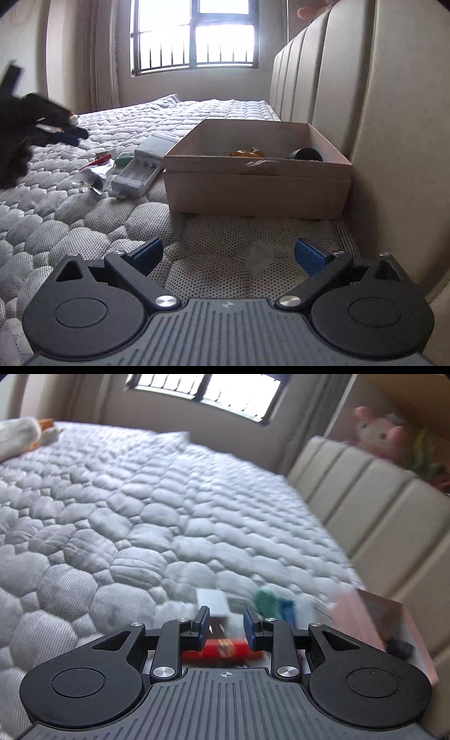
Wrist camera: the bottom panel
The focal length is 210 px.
Estimate the true distance between the red box near <222, 650> and the pink box near <394, 627>. (in cm) Return JSON.
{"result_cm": 39}
Estimate the true distance between the bed near <117, 509> and the spot at pixel <78, 496>. (in cm) Return JSON.
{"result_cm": 9}
Estimate the true distance between the spot at pixel <154, 548> and the spot at pixel <74, 609>. (in cm) Return JSON.
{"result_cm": 14}
Estimate the true distance between the spot at pixel <205, 477> and the spot at pixel <181, 516>. (in cm) Return JSON.
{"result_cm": 28}
Estimate the true distance between the spot at pixel <156, 622> and the spot at pixel <100, 651>. (in cm) Return JSON.
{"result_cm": 14}
Estimate depth: the bed near <117, 509>. (in cm) Return JSON.
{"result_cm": 32}
Taking the spot at pixel <100, 651> as the closer one, how much farther is the spot at pixel <154, 548>? (in cm) Return JSON.
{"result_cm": 22}
